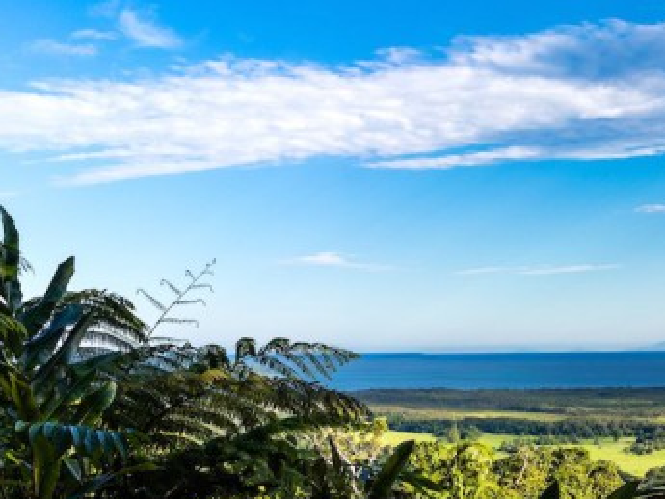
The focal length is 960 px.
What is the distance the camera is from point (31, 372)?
2.47m

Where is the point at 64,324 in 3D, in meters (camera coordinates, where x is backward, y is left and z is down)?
(-2.55, 0.66, 0.19)

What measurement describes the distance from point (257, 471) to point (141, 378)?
1.18 m

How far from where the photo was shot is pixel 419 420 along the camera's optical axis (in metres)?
59.7

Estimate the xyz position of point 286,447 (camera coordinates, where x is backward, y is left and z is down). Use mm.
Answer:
(-2909, 133, 598)

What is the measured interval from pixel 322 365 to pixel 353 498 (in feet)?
7.51

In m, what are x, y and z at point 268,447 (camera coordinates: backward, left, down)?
(-2.83, 0.18, 0.58)

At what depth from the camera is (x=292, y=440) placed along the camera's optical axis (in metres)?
3.34

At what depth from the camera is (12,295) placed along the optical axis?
2.52 m

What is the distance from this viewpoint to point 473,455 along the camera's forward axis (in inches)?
379

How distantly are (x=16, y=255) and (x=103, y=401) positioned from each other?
1.59 ft

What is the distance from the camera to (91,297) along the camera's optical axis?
3.73 m

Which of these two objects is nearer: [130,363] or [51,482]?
[51,482]

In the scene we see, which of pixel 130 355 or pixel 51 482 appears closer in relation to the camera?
pixel 51 482

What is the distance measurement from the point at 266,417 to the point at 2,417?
1.66m

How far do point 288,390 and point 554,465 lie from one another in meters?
10.1

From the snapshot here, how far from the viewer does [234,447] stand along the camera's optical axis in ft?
9.07

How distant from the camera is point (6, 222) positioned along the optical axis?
2.58 metres

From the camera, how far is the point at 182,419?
3.96 metres

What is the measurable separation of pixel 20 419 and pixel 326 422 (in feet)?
6.07
